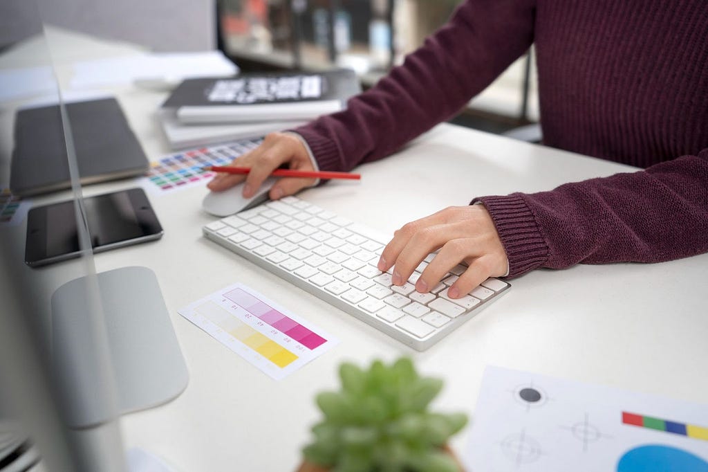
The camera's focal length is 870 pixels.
distance camera to the plant pot (millimeters):
465
measured distance the monitor stand at pixel (124,340) to the plant pot at pixel (321,468) (millimeters):
247
distance from camera to point (499,28) (millimeters):
1012
range to the white computer keyboard (millimeters):
723
camera depth of the red pencil (millimeters):
866
